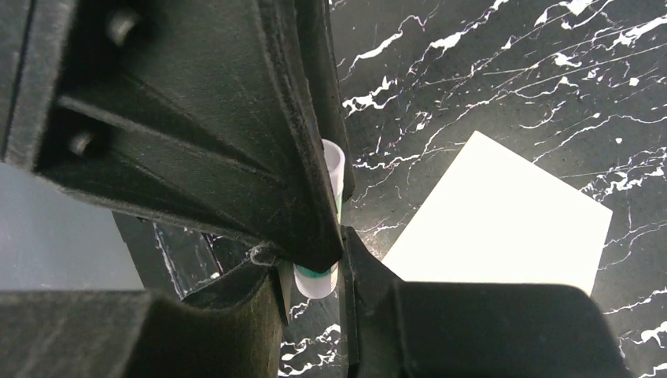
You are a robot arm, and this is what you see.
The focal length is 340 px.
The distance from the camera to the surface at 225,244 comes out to 16.3 inches.
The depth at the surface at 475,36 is 12.6 inches.
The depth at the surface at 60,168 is 2.9 inches.
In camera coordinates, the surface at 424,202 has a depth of 13.1 inches.
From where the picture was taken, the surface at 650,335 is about 10.7 inches away.
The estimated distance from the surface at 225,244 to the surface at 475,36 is 13.8 inches.
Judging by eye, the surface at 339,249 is 4.2 inches from the camera.
